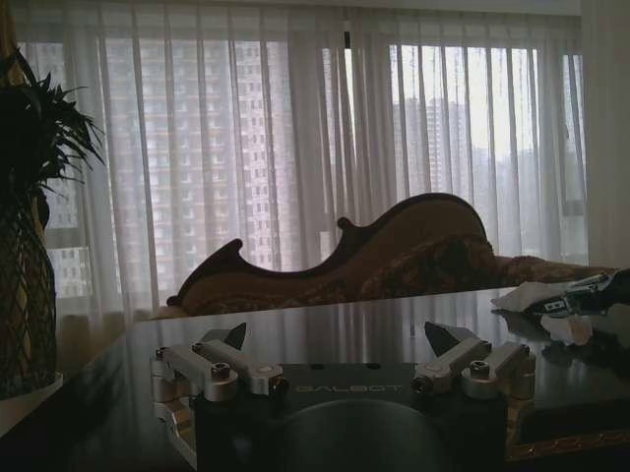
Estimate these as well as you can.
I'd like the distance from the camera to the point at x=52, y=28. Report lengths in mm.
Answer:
Roughly 2255 millimetres.
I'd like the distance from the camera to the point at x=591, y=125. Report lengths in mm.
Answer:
Roughly 2283 millimetres.
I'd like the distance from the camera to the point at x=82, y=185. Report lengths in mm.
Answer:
Roughly 2324 millimetres.
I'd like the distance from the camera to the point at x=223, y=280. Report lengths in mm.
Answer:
Roughly 1844 millimetres.
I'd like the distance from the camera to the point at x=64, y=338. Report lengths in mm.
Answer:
Roughly 2333 millimetres.
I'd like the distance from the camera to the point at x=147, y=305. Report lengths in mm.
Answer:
Roughly 2385 millimetres.
